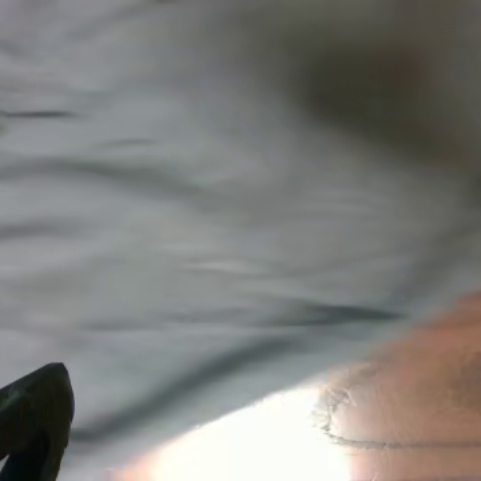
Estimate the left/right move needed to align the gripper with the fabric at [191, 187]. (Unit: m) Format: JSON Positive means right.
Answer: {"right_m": -0.053}
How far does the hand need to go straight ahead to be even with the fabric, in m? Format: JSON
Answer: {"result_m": 0.172}
